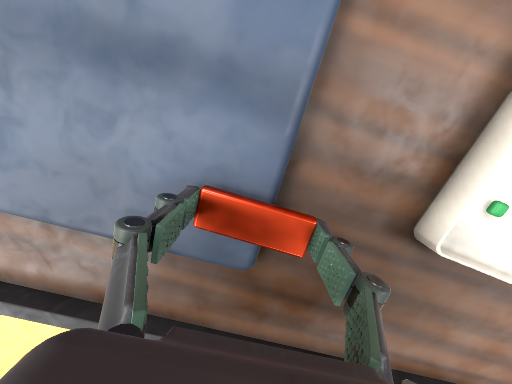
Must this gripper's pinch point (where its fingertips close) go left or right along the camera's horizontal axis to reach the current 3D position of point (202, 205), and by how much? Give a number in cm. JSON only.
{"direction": "left", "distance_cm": 4.2}

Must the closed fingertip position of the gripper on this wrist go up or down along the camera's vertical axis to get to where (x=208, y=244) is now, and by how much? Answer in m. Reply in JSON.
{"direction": "down", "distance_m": 0.026}

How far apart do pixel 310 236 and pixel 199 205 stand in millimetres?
94

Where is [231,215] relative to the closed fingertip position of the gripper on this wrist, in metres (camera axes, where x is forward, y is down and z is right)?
(-0.002, -0.006, -0.019)

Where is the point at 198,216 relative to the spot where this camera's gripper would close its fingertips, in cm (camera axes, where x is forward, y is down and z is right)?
(0.0, -0.5, -4.7)

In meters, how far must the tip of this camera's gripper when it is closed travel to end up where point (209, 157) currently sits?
0.066

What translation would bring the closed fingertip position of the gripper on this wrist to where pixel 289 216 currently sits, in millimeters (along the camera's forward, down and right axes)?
(-5, -5, 28)

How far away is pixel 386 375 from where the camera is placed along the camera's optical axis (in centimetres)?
6.8

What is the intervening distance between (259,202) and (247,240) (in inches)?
1.35

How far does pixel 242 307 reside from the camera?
0.254m

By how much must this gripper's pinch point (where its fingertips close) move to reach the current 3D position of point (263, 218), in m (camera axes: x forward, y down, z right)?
(-0.003, -0.003, 0.007)

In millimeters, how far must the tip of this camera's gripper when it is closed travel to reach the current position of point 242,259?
55

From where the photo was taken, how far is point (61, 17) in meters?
0.146

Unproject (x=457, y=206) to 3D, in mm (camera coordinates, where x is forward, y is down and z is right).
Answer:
(182, 13, 179)

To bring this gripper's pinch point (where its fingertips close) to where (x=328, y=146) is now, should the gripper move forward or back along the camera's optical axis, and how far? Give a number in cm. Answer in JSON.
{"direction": "forward", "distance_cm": 2.7}

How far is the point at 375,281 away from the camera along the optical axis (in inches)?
4.30

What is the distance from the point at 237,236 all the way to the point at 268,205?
3.7cm

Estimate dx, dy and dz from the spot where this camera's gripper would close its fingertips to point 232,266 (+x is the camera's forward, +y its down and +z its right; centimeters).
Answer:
(3.7, 5.0, -2.3)

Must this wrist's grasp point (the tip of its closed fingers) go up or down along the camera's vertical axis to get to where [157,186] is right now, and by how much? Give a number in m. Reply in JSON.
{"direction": "up", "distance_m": 0.030}

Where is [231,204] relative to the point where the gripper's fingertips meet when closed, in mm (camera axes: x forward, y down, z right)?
(-4, -15, -19)
